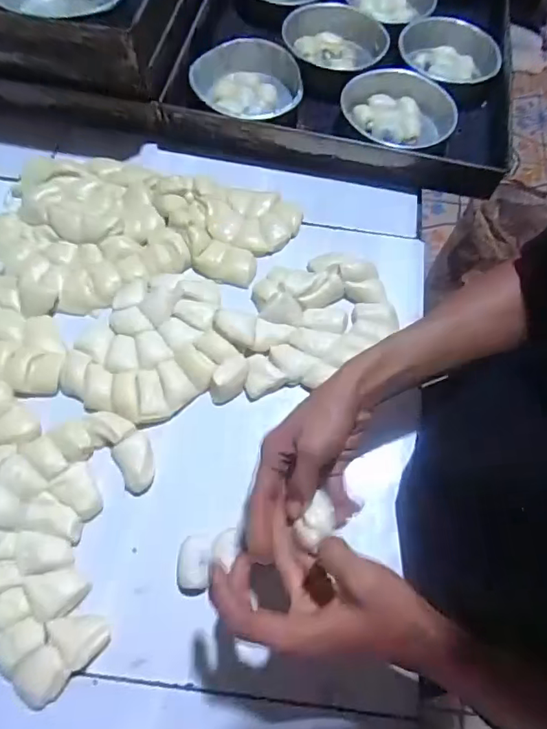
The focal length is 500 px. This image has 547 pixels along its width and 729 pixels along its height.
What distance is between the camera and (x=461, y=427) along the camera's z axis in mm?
465

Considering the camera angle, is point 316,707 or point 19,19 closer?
point 316,707

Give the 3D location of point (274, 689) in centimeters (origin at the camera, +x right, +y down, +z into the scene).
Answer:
(0.3, 27.5, 45.4)

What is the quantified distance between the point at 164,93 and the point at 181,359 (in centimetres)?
34.1

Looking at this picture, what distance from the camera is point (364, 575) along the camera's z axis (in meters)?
0.32

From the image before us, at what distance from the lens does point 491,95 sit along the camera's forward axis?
2.279 feet

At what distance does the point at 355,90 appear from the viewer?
26.30 inches

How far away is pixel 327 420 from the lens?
393 mm

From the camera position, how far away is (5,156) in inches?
26.25

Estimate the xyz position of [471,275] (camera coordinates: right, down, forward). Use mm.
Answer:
(489, -222, 1174)

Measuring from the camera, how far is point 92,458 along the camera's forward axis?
20.44 inches

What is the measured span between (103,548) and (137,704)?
0.412 feet

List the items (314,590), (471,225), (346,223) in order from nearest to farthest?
(314,590), (346,223), (471,225)

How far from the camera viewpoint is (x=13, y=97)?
663mm

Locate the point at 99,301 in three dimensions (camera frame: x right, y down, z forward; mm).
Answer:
(-199, -75, 586)

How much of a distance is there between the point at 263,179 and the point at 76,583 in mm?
529

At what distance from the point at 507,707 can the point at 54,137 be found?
0.84 metres

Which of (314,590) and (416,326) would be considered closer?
(314,590)

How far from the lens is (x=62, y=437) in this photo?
1.708ft

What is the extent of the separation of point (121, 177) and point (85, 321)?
0.676 feet

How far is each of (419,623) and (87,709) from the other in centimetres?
29.7

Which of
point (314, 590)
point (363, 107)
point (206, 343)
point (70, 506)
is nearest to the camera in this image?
point (314, 590)

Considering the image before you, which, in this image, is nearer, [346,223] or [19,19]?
[19,19]
